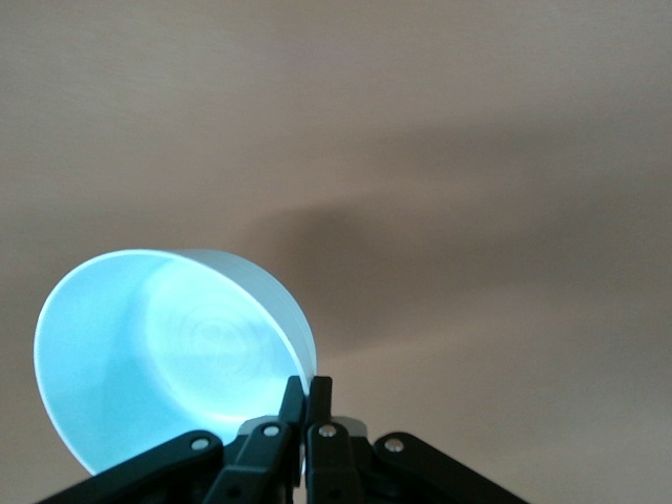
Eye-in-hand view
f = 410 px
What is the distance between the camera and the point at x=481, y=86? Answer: About 265 millimetres.
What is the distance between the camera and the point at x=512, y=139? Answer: About 276 millimetres.
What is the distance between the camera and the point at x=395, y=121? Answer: About 271 millimetres.
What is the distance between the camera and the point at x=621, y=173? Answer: About 286 millimetres.
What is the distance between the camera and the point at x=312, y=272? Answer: About 307 millimetres.
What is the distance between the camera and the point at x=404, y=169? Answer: About 282 millimetres.
